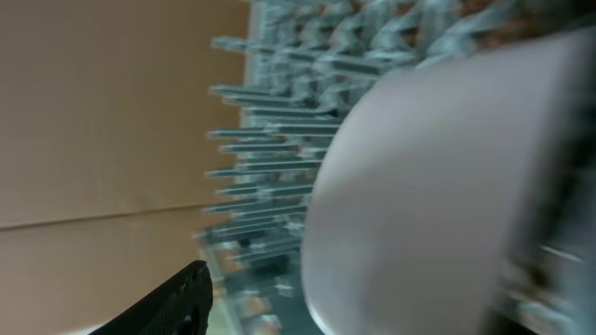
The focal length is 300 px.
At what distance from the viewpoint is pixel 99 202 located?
1.424 ft

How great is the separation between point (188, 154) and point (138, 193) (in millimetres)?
93

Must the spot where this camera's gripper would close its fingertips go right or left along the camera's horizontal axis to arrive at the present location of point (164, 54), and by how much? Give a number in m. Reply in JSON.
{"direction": "left", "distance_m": 0.186}

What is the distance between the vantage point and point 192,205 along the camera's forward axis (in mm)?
503

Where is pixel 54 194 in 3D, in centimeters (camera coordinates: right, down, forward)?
(-33.2, 3.5, 40.4)

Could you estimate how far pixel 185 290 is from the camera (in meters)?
0.076

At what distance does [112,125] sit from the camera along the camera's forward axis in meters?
0.410

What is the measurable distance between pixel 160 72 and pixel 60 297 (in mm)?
370

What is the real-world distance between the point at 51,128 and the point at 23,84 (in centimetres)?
5.7

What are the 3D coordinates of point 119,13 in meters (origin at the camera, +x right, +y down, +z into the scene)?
(-0.227, -0.194, 0.376)

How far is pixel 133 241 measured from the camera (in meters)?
0.477

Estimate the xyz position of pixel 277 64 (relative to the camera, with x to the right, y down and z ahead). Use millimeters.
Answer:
(-26, -121, 354)

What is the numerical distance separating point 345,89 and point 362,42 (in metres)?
0.039

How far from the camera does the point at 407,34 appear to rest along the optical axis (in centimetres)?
20.3

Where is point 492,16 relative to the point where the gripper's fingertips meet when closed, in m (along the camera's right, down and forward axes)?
(0.103, -0.114, 0.064)

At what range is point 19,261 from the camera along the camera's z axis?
1.344 ft

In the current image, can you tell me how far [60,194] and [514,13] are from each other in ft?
1.699

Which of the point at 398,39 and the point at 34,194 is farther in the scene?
the point at 34,194

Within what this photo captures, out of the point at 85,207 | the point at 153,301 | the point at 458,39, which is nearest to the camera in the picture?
the point at 153,301

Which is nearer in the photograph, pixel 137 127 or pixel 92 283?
pixel 137 127

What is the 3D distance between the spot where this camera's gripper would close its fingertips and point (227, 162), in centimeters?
43.0

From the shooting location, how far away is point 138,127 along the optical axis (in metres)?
0.427

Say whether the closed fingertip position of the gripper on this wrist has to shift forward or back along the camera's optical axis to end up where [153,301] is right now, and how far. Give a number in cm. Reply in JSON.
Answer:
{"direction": "back", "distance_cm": 2.8}

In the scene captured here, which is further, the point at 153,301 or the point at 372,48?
the point at 372,48

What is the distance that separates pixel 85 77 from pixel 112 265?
0.286 metres

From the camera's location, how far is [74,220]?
42.6 cm

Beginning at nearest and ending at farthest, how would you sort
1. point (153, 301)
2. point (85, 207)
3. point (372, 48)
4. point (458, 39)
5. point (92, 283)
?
point (153, 301) < point (458, 39) < point (372, 48) < point (85, 207) < point (92, 283)
